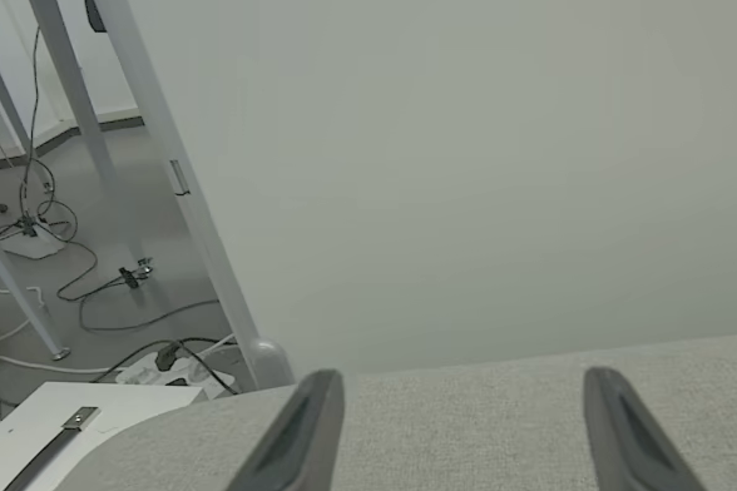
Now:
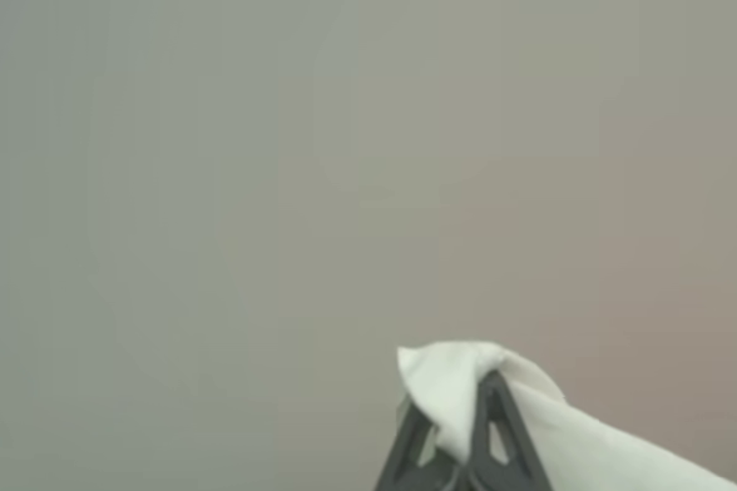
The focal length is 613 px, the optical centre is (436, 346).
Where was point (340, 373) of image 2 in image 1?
[498, 123]
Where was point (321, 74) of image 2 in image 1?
out of view
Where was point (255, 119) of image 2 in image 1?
out of view
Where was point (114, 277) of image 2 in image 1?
[331, 51]
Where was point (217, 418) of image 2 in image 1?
[406, 170]
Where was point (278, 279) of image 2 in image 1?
[449, 41]
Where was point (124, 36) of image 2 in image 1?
out of view
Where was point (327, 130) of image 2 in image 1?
out of view
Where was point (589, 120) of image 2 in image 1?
out of view
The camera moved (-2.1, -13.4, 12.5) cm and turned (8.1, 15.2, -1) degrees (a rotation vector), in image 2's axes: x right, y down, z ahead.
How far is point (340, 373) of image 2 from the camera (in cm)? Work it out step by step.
In image 1: (498, 123)
Lens distortion: small
Without the rotation = (498, 123) rotated by (-8.1, -15.2, 1) degrees = (338, 216)
Parallax in y = 216 - 373 = -157 px
Pixels from centre = 216 - 346 = -130 px
Depth = (focal length · move down - pixels from centre · move ahead) / parallax = (613 · (-13.4) - (-130) · 12.5) / (-157) = (-8214.2 - (-1625)) / (-157) = -6589.2 / (-157) = 42.0 cm
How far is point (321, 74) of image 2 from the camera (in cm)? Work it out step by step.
In image 1: out of view, so can't triangulate
Depth by eye ≈ 32.6 cm
